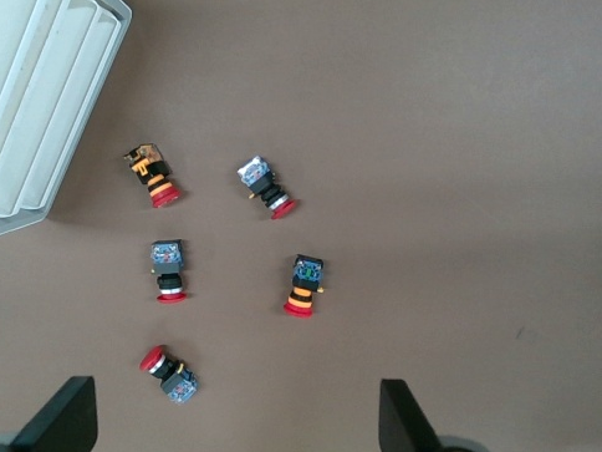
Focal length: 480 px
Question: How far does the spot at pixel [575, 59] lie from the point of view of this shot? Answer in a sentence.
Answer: The camera sees the spot at pixel [575, 59] at a depth of 0.614m.

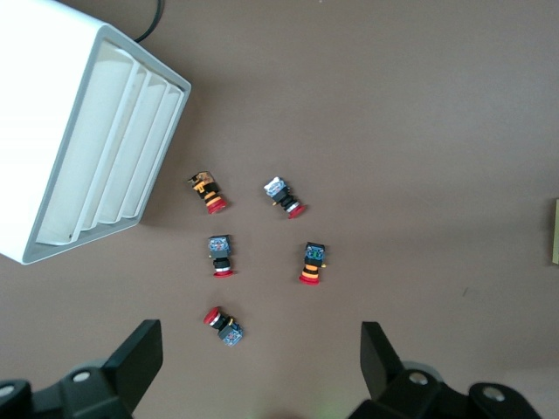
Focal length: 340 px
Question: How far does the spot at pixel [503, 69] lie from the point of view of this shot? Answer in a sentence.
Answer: The camera sees the spot at pixel [503, 69] at a depth of 0.594m.

